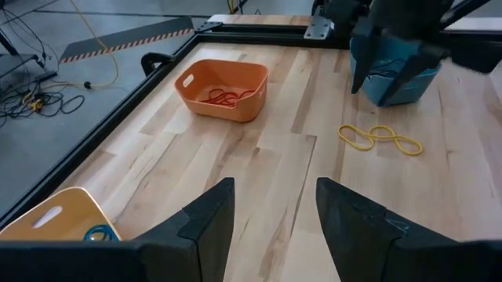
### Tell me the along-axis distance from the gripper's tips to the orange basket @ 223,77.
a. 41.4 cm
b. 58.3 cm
a

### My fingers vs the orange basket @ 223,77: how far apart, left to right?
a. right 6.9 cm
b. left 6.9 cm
b

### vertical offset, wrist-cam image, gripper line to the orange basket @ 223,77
up 0.8 cm

